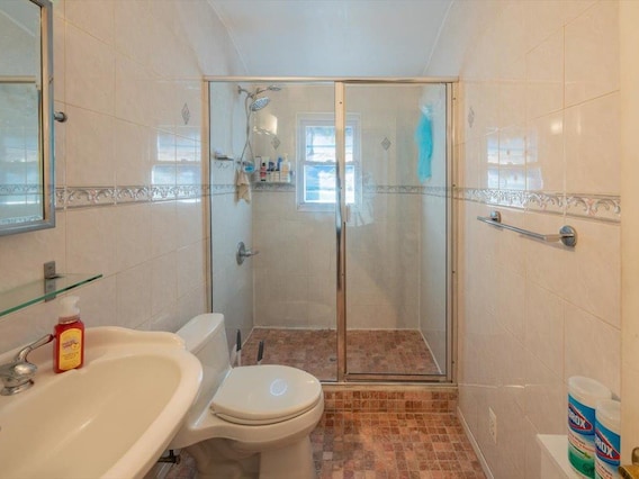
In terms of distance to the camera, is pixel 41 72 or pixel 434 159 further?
pixel 434 159

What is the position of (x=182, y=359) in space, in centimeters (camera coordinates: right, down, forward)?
(-33, 29, 89)

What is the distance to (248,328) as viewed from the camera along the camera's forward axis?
286 centimetres

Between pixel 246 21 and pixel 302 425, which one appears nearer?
pixel 302 425

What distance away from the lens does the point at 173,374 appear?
0.87 metres

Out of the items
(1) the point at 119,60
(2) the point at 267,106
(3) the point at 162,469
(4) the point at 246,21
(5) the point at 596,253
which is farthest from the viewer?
(2) the point at 267,106

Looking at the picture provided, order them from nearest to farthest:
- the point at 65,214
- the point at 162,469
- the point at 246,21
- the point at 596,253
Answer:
the point at 596,253, the point at 65,214, the point at 162,469, the point at 246,21

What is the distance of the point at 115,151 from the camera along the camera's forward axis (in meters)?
1.26

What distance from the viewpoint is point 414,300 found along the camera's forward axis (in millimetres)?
2805

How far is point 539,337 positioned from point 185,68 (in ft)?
6.39

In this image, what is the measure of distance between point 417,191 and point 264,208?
123 centimetres

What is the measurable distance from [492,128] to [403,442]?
1619 millimetres

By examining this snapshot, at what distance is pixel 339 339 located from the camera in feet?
7.66

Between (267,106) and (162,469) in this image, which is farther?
(267,106)

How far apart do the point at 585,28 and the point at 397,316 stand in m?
2.28

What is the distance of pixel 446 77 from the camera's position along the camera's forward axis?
7.15 ft

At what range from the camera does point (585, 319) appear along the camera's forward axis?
91 centimetres

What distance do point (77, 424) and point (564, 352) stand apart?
49.2 inches

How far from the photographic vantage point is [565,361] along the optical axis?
990 mm

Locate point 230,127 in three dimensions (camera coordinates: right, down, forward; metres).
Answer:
(-0.62, -0.78, 2.53)

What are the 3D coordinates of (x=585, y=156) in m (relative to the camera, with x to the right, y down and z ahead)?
(0.68, -0.21, 0.89)

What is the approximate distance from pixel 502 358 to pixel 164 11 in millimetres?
2059

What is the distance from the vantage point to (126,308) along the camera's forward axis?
1333 millimetres
